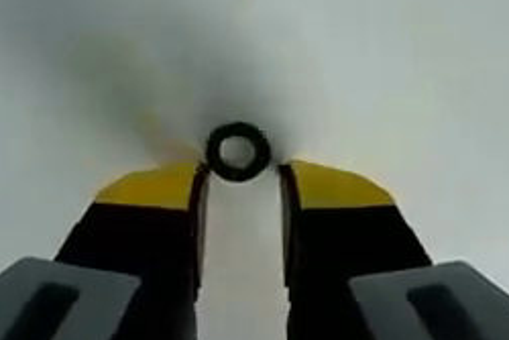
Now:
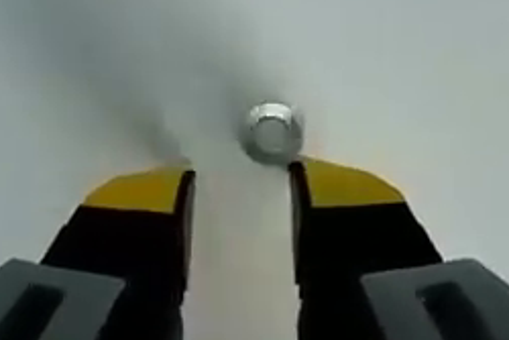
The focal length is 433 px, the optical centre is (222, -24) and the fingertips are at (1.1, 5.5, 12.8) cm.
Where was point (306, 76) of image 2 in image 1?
[283, 73]
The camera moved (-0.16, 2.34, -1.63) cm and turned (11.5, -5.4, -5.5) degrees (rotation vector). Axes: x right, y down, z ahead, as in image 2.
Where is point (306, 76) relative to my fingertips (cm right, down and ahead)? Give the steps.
Match in image 1: (283, 73)
Lens distortion: small
Corrected for the turn = (283, 73) rotated by (-11.5, 5.4, 5.5) degrees = (316, 181)
Parallax in y = 181 − 76 = 105 px
Pixels from centre = 181 − (-24) = 205 px
Depth = (focal length × move down − pixels from centre × move ahead) / parallax = (433 × 2.34 − 205 × (-1.63)) / 105 = (1013.22 − (-334.15)) / 105 = 1347.37 / 105 = 12.8 cm
Right of the camera ≈ 2.6 cm
Down from the camera ≈ 3.1 cm
Offset = (right, down, depth) − fingertips = (2.6, 3.1, 12.8) − (1.1, 5.5, 12.8) = (1.5, -2.4, 0.0) cm
Between the fingers? no
